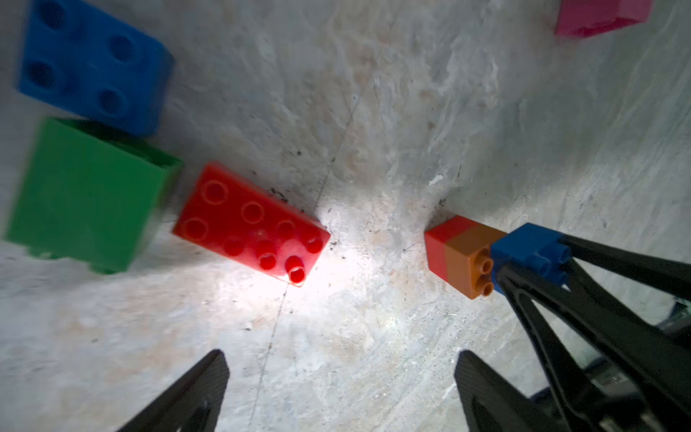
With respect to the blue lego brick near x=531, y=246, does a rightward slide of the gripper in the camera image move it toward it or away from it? toward it
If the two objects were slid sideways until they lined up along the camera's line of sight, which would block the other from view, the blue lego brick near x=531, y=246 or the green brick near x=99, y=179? the green brick
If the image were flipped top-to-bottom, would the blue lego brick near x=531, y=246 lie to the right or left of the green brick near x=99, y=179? right
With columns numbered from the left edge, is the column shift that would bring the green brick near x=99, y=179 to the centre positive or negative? positive
